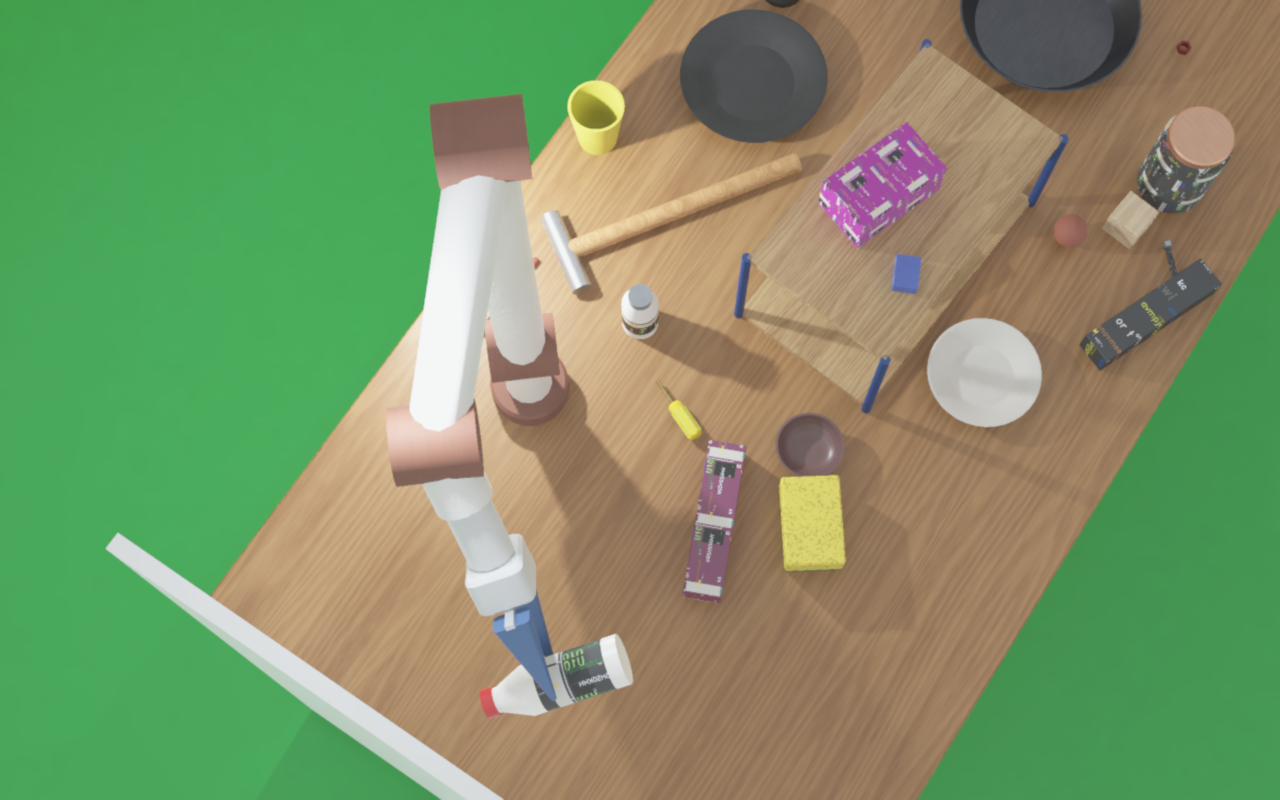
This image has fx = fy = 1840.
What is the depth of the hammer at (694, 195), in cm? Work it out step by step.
True size: about 33.9 cm
Edge pixels: (556, 256), (793, 153)
Size in pixels = sqrt((793 - 556)^2 + (256 - 153)^2) = 258 px
Distance from the camera = focal length * true size / size in pixels = 1840 * 33.9 / 258 = 241.8 cm
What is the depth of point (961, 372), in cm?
231.9
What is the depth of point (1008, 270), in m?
2.36
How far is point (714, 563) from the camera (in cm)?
221.1
